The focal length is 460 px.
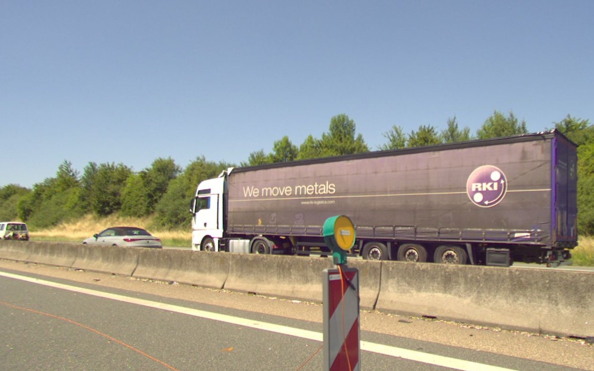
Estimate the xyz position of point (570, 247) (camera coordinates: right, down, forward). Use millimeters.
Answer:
(7221, 1591, 11693)

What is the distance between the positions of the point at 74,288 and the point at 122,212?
5590cm

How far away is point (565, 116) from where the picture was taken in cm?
3596

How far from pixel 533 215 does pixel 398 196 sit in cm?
423

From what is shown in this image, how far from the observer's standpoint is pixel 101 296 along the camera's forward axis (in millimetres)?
9771

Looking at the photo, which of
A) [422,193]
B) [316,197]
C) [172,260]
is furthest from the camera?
[316,197]

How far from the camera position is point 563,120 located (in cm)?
3573

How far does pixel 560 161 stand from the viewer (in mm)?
11575

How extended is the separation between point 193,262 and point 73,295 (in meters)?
2.57

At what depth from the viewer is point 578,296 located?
5428mm

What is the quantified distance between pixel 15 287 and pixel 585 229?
45.6ft

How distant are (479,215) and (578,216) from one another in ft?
8.34

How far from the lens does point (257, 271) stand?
9.55 metres

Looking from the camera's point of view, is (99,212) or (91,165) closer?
(99,212)

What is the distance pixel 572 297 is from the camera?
5507 millimetres

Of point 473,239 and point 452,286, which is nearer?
point 452,286

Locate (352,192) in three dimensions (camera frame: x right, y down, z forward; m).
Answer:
(1.97, 0.22, 16.07)

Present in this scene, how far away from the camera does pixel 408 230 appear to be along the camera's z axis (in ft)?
47.3

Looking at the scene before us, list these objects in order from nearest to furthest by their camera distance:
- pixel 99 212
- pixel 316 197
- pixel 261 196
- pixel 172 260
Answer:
pixel 172 260 < pixel 316 197 < pixel 261 196 < pixel 99 212

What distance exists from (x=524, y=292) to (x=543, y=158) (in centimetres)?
725

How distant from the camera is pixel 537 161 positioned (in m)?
11.9

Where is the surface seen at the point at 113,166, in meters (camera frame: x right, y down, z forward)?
(-26.49, -2.51, 69.59)

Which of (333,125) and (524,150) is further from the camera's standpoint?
(333,125)
